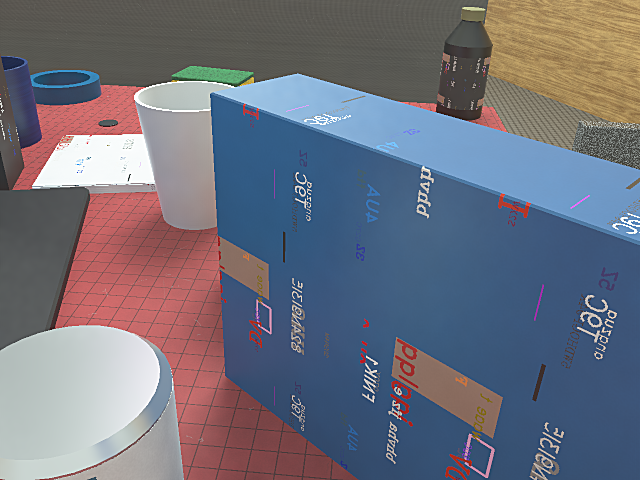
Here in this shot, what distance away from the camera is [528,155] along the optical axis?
0.23m

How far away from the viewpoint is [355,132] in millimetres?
246

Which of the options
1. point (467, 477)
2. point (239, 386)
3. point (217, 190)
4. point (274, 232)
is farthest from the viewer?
point (239, 386)

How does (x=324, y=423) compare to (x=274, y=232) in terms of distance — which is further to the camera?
(x=324, y=423)

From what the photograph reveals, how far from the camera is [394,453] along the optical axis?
28.4 centimetres

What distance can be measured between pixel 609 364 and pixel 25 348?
0.20m

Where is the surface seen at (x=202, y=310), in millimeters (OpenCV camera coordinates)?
(-84, 50, 436)

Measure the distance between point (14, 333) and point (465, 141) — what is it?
1.006 ft

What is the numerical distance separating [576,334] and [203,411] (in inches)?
8.86

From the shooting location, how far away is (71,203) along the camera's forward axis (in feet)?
1.80

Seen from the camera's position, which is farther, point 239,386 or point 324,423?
point 239,386

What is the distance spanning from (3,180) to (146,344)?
1.420ft

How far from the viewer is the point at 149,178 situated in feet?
2.00

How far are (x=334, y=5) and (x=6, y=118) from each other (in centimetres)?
65.6

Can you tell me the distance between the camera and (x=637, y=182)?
0.21 metres

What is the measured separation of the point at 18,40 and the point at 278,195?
1.09 m

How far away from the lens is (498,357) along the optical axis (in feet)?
0.73

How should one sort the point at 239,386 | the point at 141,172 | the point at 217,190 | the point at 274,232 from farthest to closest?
the point at 141,172, the point at 239,386, the point at 217,190, the point at 274,232

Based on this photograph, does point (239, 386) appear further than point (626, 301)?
Yes

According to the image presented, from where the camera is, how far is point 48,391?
0.679 ft

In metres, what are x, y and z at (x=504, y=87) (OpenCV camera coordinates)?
(1.130, -0.934, 3.737)

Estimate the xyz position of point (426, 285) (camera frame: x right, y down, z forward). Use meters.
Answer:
(0.041, 0.017, 0.235)

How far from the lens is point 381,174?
0.23 meters
